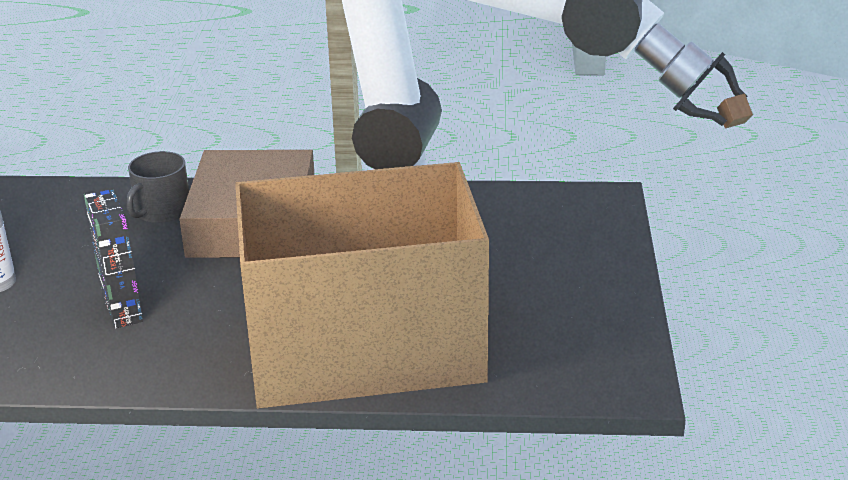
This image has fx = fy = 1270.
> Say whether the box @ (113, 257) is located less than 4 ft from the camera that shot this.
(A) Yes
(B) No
B
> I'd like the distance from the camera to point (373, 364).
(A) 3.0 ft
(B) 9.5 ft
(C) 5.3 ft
C
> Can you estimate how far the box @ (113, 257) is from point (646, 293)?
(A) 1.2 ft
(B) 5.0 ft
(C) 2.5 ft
C
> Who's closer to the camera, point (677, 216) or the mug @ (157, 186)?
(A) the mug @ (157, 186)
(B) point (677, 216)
A
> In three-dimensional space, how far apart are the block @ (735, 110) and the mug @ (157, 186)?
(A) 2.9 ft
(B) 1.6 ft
A
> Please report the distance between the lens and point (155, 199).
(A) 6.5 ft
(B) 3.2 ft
A
